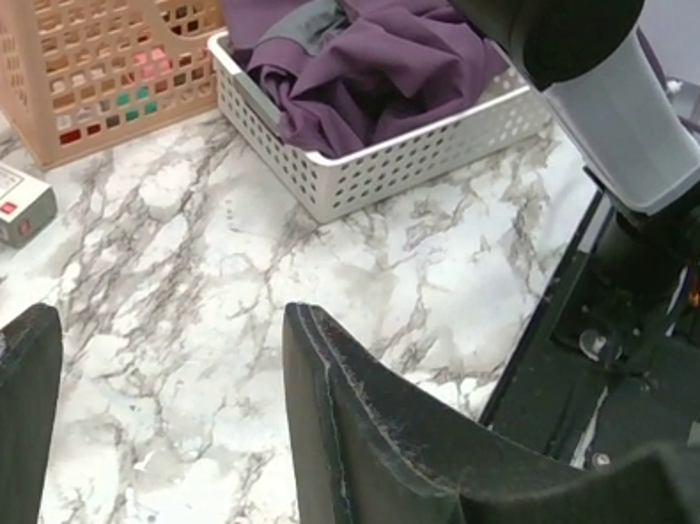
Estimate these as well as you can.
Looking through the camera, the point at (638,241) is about 24.6 inches away.
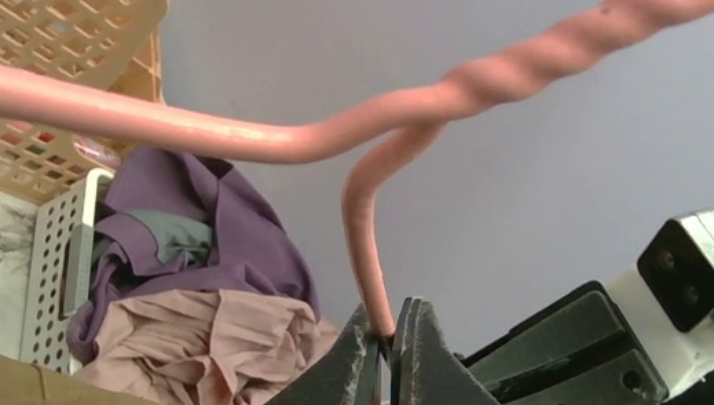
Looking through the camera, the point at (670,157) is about 25.6 inches away.
